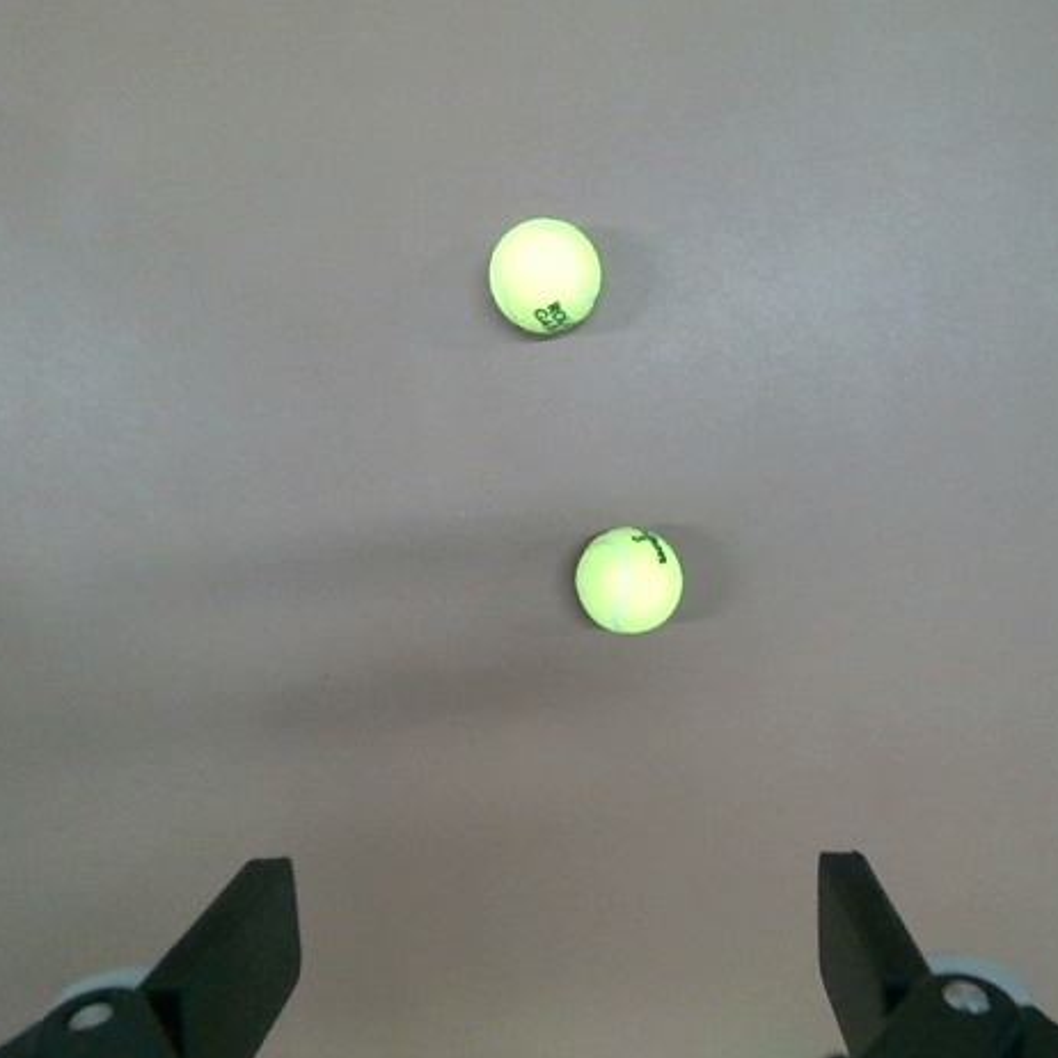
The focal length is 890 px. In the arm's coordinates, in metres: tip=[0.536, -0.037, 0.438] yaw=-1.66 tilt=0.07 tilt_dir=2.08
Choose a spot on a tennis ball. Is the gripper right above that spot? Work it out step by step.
Tennis ball: pixel (628, 573)
Going straight down, the gripper lands at: (628, 548)
Offset right in the image ≈ 0.000 m
Offset up in the image ≈ -0.014 m
Image right, in the arm's axes = (cos(yaw), sin(yaw)) = (cos(-1.66), sin(-1.66)) = (-0.089, -0.996)
Image up, in the arm's axes = (-sin(yaw), cos(yaw)) = (0.996, -0.089)
Move = offset right × image right + offset up × image up = 0.000 × (-0.089, -0.996) + (-0.014) × (0.996, -0.089) = (-0.014, 0.001) m
New position = tip + move = (0.536, -0.037) + (-0.014, 0.001) = (0.522, -0.036) m
Length of the move = √((-0.014)² + 0.001²) = 0.014 m
Lined up (within 0.02 m)? 0.014 < 0.02, so yes
